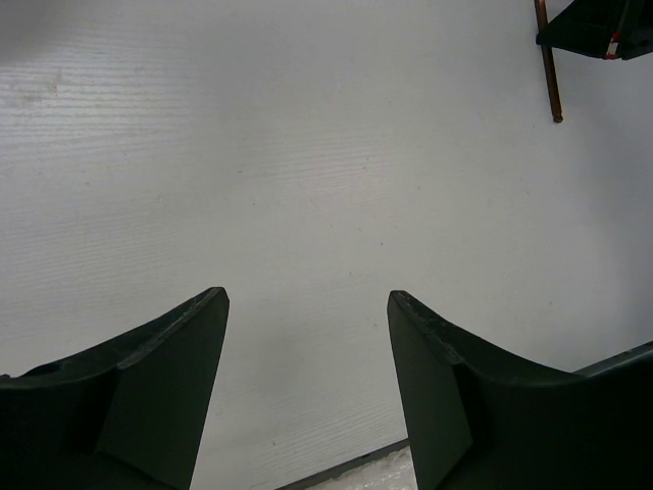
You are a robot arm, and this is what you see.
Question: i need the depth for the surface at (600, 238)
Measure in cm.
Answer: The camera is 46.4 centimeters from the surface at (600, 238).

Question: Find the depth of the surface at (335, 61). Measure in cm.
Answer: Approximately 31.8 centimeters.

Question: Out of the surface at (188, 226) and the surface at (637, 450), which is closer in?
Answer: The surface at (637, 450) is closer.

Question: The surface at (34, 245) or the surface at (250, 285): which one is nearer the camera?
Answer: It's the surface at (34, 245).

